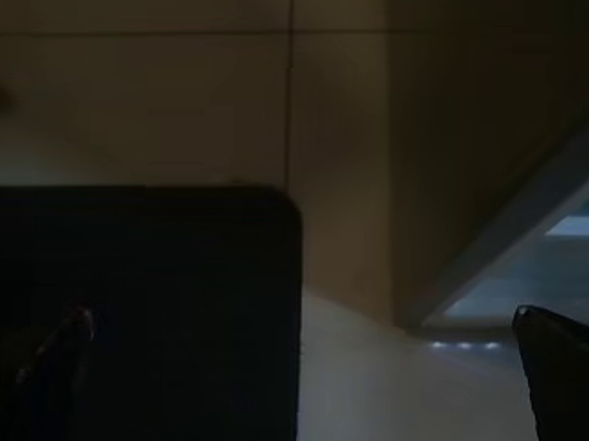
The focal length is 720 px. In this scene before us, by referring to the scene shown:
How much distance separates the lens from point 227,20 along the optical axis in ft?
2.738

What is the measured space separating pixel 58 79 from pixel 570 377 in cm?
81.2

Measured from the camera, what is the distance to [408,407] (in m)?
0.676

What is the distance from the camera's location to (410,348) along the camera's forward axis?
69.3 cm

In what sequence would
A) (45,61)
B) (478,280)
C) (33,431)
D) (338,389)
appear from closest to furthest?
(33,431)
(478,280)
(338,389)
(45,61)

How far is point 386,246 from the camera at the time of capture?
2.395 ft

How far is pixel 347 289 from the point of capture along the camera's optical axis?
71.4 cm

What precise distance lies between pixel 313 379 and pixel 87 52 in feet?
1.487

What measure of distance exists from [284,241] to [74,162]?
0.255 m

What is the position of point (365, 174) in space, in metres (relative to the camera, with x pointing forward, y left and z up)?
(0.759, -0.073, 0.047)

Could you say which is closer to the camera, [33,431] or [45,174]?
[33,431]

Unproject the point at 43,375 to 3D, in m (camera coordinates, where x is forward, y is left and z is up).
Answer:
(0.088, 0.031, -0.019)

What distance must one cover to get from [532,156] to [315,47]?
0.562 meters

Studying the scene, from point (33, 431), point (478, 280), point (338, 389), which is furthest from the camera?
point (338, 389)

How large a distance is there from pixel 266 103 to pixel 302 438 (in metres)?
0.358

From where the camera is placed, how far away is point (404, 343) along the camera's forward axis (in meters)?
0.695

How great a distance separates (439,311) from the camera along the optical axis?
592mm

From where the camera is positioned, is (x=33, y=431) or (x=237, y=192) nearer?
(x=33, y=431)

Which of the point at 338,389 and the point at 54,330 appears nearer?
the point at 54,330

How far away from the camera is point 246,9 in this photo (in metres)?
0.837

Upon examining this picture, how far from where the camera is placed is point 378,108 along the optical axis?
0.789 meters

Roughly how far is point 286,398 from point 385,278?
15.3cm

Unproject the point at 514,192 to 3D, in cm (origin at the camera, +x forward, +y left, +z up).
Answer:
(30.7, -9.2, 1.1)
